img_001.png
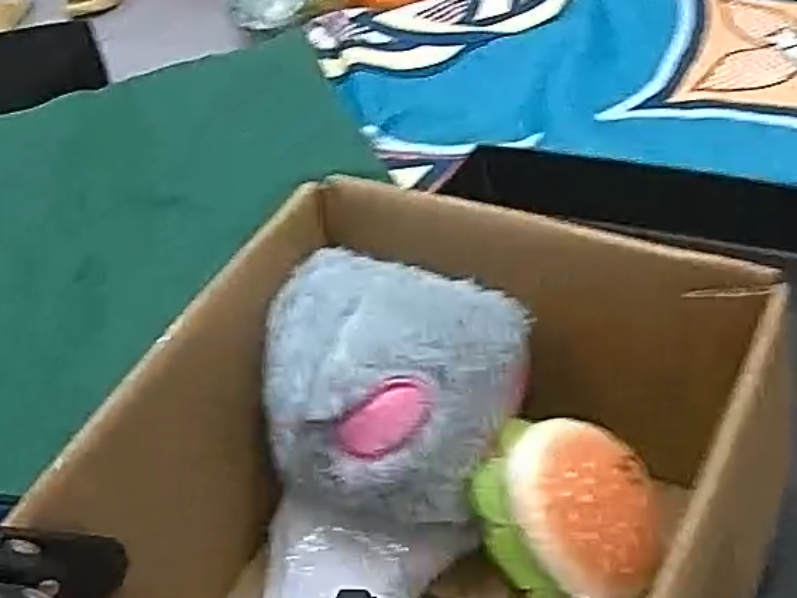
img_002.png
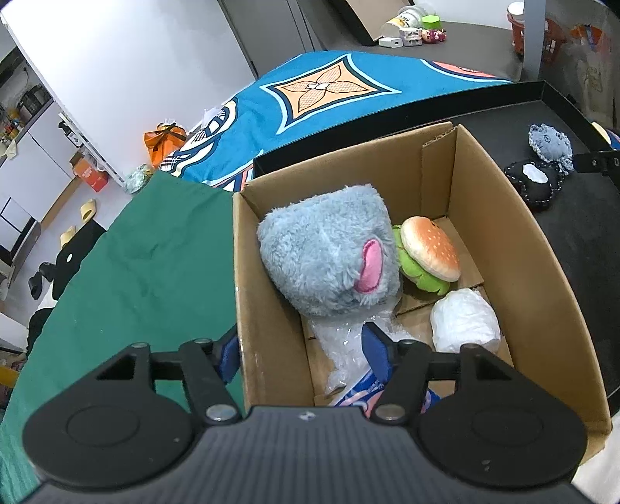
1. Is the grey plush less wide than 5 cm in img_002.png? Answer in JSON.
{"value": false}
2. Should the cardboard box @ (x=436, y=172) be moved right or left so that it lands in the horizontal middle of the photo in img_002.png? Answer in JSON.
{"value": "left"}
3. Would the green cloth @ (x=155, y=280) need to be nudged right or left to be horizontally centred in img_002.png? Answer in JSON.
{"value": "right"}
